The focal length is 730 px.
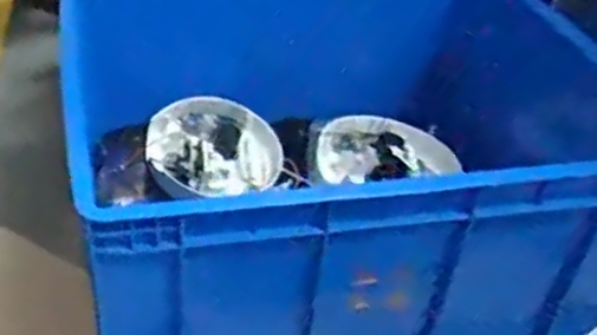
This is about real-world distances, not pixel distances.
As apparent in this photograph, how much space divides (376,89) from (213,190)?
1.052 ft

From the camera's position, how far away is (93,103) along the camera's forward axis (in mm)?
1008

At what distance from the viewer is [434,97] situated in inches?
42.54

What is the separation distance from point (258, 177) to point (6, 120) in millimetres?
592

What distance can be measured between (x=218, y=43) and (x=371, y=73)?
0.222 m

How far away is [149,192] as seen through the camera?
0.882 metres

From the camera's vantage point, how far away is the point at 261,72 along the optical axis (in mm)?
1059

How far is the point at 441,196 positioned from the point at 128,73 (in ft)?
1.697

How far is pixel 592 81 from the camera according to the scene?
99.0cm

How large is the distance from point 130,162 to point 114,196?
56 millimetres

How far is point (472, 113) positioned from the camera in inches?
42.91

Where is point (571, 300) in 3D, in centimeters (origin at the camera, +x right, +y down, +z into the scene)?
(25.0, 12.3, 79.3)

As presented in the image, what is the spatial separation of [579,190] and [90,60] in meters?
0.613

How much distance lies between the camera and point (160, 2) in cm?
95.0

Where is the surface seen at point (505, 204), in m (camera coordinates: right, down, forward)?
(0.167, 0.028, 0.677)

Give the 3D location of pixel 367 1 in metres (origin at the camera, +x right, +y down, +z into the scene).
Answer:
(0.085, -0.218, 0.980)

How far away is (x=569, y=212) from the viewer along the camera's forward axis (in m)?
0.703

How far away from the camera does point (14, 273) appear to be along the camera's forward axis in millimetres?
992
